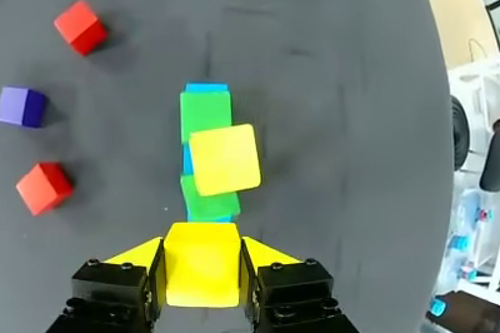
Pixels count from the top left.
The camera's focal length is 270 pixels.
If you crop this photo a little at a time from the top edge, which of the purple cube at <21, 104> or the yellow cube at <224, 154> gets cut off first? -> The purple cube.
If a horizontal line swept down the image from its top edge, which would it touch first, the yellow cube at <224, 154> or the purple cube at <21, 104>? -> The purple cube.
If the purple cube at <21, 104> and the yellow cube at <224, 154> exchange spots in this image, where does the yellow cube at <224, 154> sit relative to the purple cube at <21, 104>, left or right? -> Left.
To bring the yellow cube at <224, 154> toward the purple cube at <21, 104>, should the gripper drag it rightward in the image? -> No.
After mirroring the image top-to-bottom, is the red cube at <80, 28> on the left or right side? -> Left.
